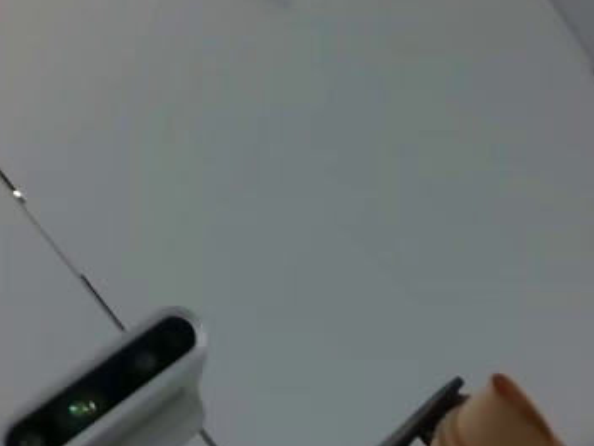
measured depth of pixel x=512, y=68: 0.810 metres
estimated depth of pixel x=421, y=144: 0.799 metres
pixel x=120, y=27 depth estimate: 0.770 metres
